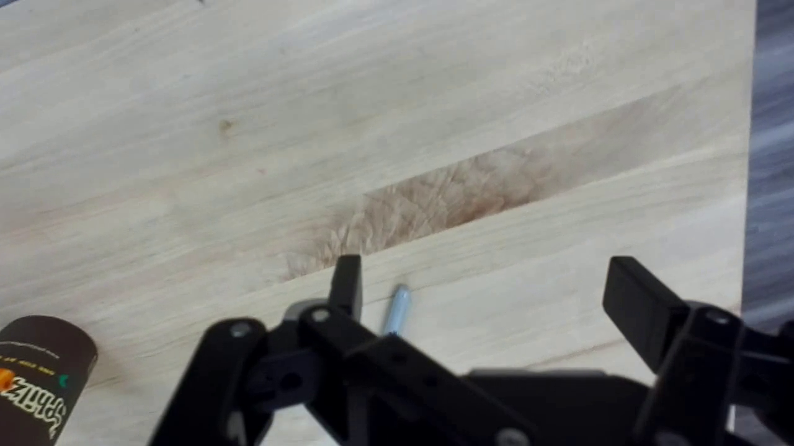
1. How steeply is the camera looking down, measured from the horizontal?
61°.
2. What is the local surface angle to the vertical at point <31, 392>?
7°.
